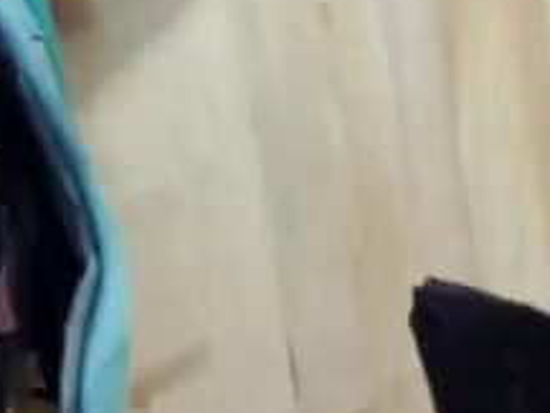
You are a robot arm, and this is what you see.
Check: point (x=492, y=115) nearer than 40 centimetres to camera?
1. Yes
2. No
2
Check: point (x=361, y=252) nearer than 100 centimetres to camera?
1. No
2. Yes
2
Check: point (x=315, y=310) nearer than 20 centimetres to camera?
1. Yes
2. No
2
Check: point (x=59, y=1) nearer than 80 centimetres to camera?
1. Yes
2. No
1
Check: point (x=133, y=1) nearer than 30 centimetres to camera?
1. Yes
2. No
2
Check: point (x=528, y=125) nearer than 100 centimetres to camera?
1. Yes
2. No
1
